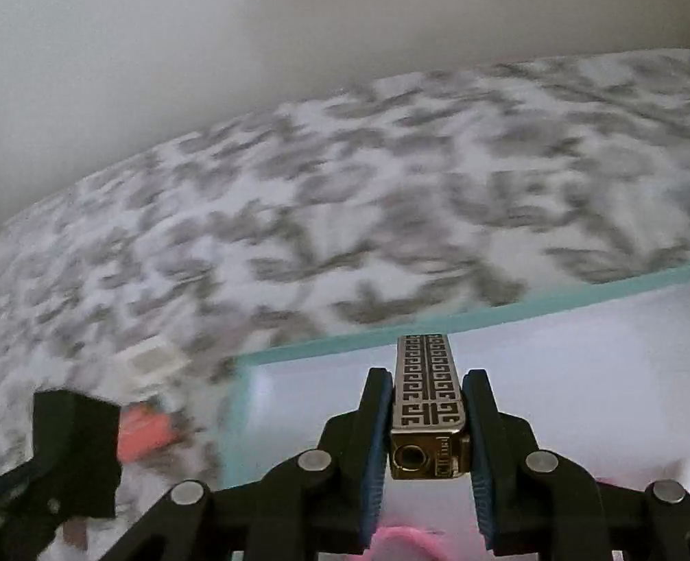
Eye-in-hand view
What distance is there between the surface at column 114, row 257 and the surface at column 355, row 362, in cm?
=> 32.1 cm.
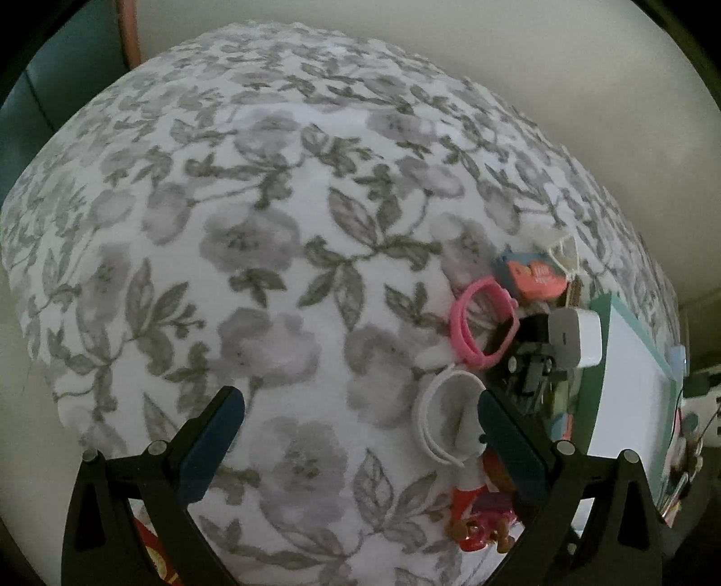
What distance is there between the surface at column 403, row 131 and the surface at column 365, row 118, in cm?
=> 4.1 cm.
